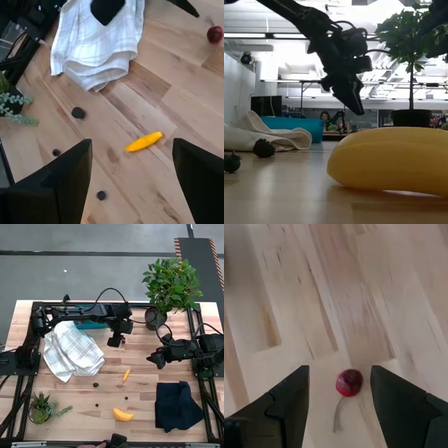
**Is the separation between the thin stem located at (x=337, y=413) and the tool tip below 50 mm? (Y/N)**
N

